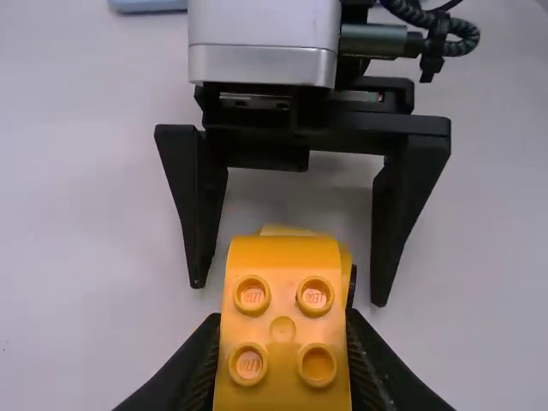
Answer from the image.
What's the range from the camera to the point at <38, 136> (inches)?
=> 10.4 inches
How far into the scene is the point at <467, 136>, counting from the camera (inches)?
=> 9.5 inches
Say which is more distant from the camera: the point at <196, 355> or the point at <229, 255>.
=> the point at <229, 255>
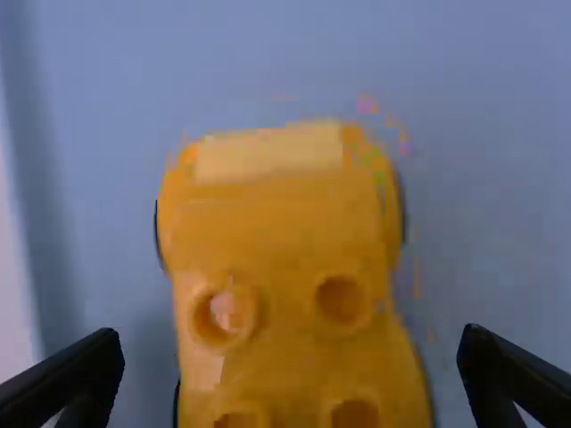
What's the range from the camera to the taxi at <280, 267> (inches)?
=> 2.5 inches
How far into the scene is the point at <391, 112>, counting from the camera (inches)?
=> 4.6 inches
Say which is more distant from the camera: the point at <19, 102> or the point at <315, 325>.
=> the point at <19, 102>
